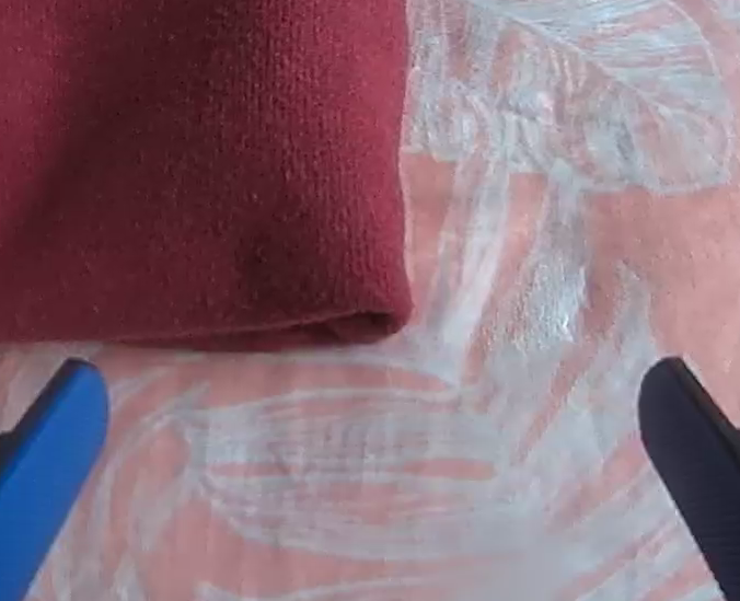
Is pixel (489, 83) further back in the scene than pixel (603, 409)? Return JSON. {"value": true}
What distance separates pixel (400, 401) from the camera, in inches? Return JSON. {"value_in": 9.4}
Please tell me whether pixel (97, 507) or pixel (437, 95) is farther from the camera. Return JSON. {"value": "pixel (437, 95)"}
Where along the depth axis is pixel (677, 196), counting from the camera, in inches? Return JSON. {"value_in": 10.0}
How far back from the lens is pixel (287, 453), in inches? Return JSON. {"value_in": 9.4}
Based on this photo, what's the distance between pixel (677, 196) and pixel (400, 401), in inches? Return JSON. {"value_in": 5.5}
